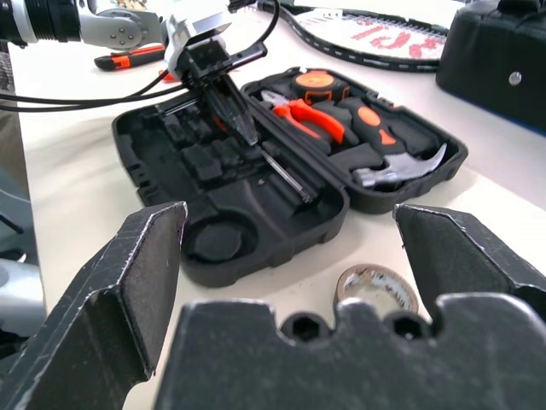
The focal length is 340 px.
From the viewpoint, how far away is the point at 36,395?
0.05 metres

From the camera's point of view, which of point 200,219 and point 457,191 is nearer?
point 200,219

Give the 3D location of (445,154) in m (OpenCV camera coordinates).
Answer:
(0.175, -0.048, 0.330)

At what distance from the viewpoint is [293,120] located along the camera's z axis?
1.160 feet

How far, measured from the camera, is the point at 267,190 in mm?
293

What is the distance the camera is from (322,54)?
0.60 m

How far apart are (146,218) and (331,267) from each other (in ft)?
0.65

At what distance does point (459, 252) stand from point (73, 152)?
38.8cm

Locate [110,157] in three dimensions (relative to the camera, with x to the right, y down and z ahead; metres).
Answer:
(-0.167, -0.048, 0.352)

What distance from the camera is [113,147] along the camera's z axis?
368 millimetres

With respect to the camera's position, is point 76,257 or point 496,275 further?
point 76,257

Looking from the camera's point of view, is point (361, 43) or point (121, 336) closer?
point (121, 336)

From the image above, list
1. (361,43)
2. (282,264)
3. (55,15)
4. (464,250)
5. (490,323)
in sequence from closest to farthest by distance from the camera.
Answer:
(490,323), (464,250), (282,264), (55,15), (361,43)

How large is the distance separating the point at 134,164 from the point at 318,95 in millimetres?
230

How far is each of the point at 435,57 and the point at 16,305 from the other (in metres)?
0.73

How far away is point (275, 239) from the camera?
24.0 centimetres

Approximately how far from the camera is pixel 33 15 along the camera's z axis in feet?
1.01

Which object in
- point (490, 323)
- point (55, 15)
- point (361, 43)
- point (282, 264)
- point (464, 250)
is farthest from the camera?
point (361, 43)

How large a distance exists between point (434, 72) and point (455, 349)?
0.59 meters

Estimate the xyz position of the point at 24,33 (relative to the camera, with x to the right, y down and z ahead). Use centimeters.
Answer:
(-23.1, -16.0, 31.5)

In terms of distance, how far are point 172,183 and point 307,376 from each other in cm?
28.5

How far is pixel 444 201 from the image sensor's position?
12.23 inches

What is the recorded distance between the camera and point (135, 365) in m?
0.07
